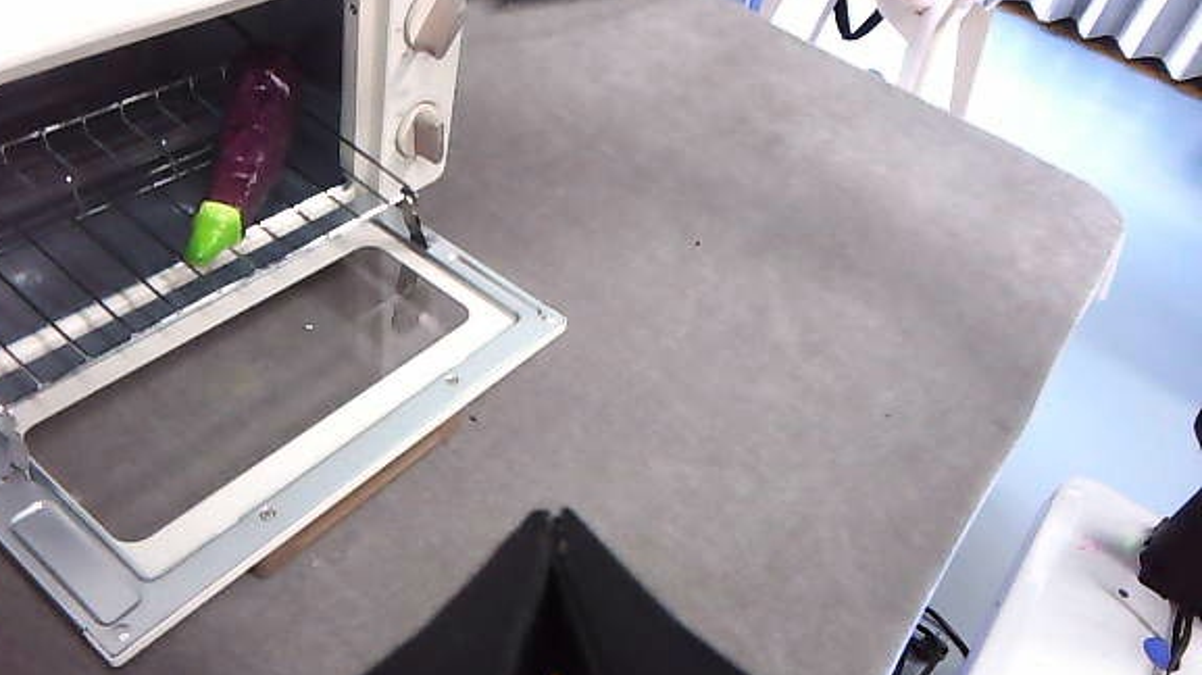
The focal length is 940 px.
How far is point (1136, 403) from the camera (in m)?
1.82
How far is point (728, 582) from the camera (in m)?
0.50
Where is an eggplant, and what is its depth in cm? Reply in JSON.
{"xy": [259, 111], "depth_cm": 52.0}
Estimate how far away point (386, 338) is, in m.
0.58
